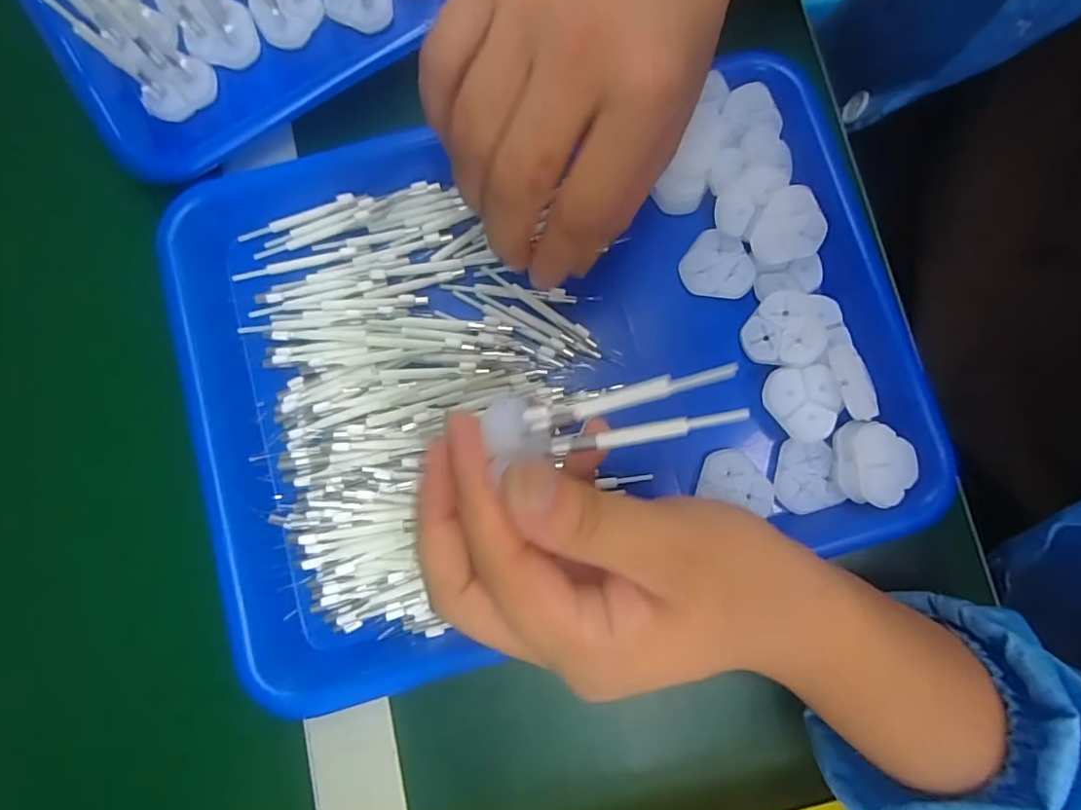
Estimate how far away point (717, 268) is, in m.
0.278
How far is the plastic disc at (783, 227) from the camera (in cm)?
27.0
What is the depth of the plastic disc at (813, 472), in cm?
26.7
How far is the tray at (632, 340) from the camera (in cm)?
26.8
